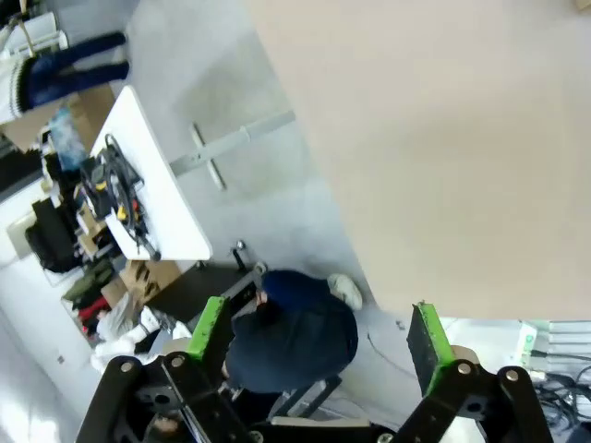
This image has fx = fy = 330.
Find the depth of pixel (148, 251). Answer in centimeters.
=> 140.8
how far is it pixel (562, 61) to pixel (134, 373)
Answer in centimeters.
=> 36.4
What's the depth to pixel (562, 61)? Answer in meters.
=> 0.201
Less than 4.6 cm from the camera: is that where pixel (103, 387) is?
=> Nope
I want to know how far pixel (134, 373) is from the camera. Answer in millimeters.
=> 90
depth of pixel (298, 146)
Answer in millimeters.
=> 1709
